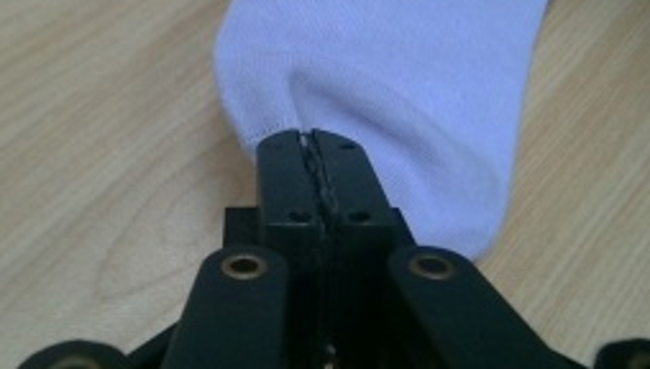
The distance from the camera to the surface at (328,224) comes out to 3 in.
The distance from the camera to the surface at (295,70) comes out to 5 in.
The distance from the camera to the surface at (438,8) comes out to 7 in.
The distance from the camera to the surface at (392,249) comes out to 3 in.
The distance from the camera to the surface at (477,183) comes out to 5 in.
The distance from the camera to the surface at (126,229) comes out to 5 in.
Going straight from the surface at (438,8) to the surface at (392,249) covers 4 in.
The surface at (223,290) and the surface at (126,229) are 3 in apart.
